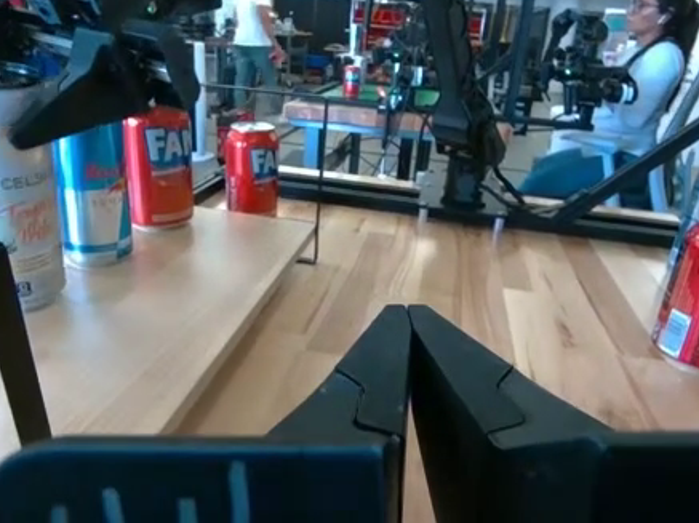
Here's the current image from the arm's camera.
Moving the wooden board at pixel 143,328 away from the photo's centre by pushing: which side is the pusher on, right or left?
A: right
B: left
A
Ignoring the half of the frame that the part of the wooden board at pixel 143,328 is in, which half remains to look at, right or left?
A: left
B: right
B
